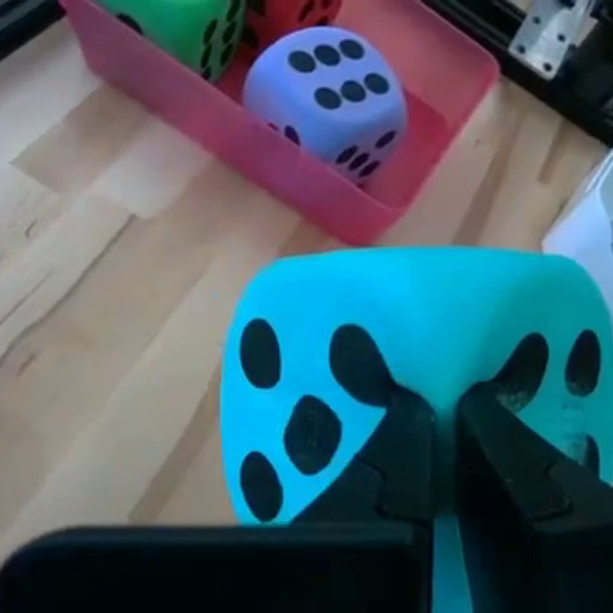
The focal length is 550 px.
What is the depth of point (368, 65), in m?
0.35
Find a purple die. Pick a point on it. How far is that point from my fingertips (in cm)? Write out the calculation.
Where the fingertips would meet: pixel (440, 408), depth: about 11.0 cm
Purple die: pixel (322, 84), depth: about 33.0 cm
Forward = object depth - fingertip depth = 33.0 - 11.0 = 22.0 cm
Right of the fingertips: about -5.0 cm
Down from the fingertips: about -15.6 cm
Distance = sqrt(forward^2 + right^2 + down^2) = sqrt(22.0^2 + (-5.0)^2 + (-15.6)^2) = 27.4 cm
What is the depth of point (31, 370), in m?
0.29
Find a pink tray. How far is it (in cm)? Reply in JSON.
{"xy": [443, 65], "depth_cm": 45.0}
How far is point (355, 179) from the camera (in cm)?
38.3
